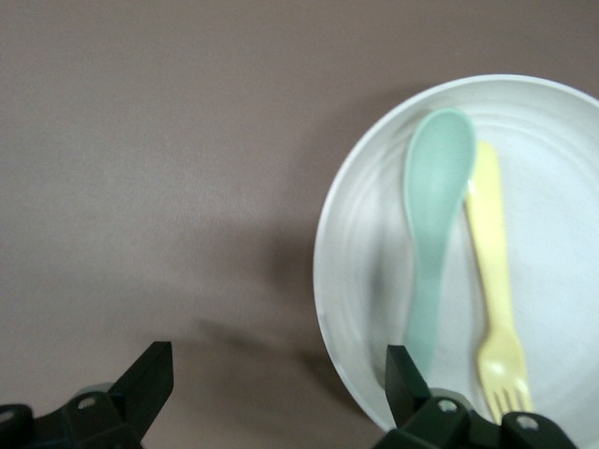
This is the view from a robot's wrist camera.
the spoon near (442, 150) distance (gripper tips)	0.138 m.
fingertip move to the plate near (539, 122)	0.141 m right, then 0.118 m up, then 0.045 m forward.
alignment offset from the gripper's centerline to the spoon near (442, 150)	0.085 m right, then 0.101 m up.
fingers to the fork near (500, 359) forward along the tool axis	0.032 m.
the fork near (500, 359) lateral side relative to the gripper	Right.
